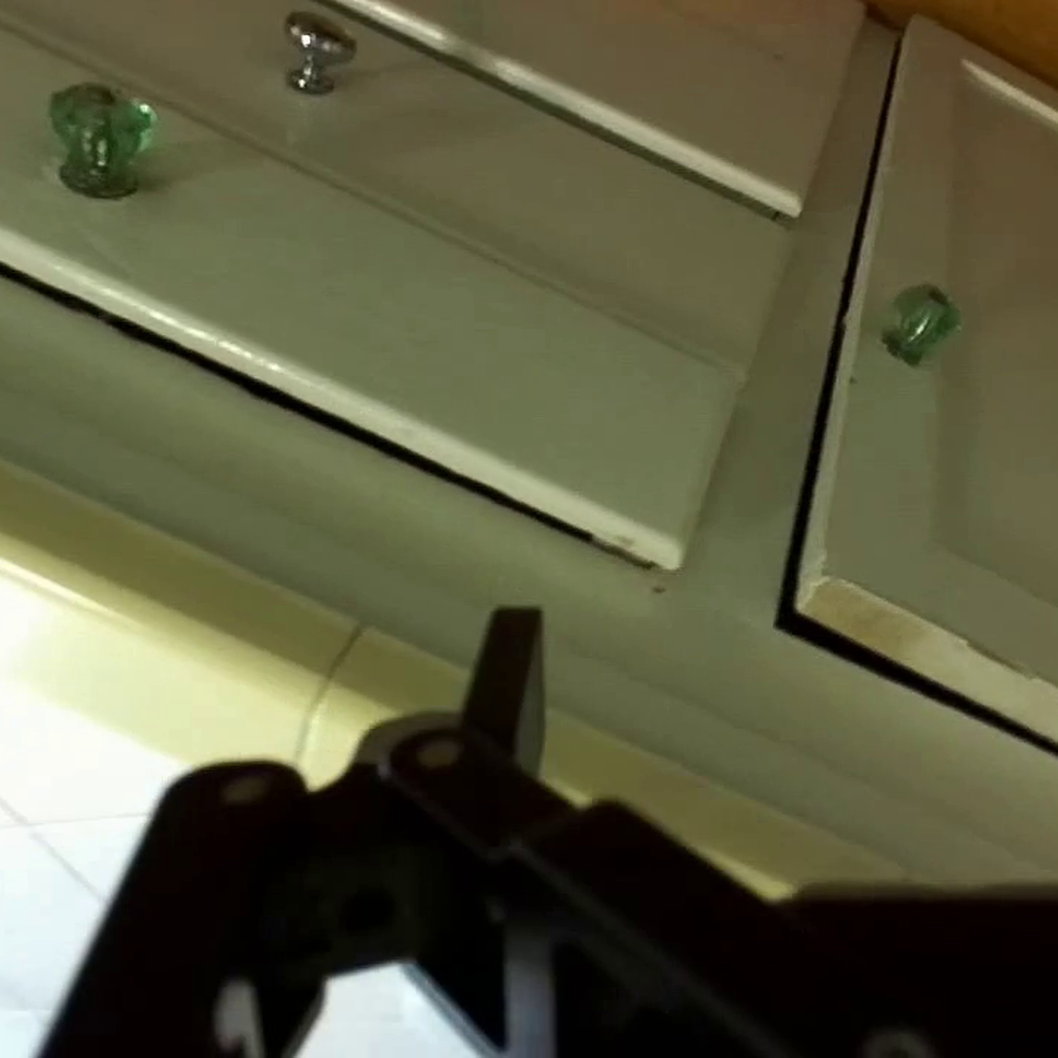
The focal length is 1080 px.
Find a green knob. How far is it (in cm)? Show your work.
Location: (923, 324)
Edges: (887, 350), (945, 294)
Span in pixels = sqrt((945 - 887)^2 + (350 - 294)^2) = 81 px
Physical span ≈ 3.4 cm
Distance from the camera = focal length * physical span / span in pixels = 1080 * 3.4 / 81 = 45.3 cm
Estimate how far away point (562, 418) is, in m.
0.364
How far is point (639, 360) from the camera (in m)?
0.407
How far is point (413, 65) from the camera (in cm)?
51.3
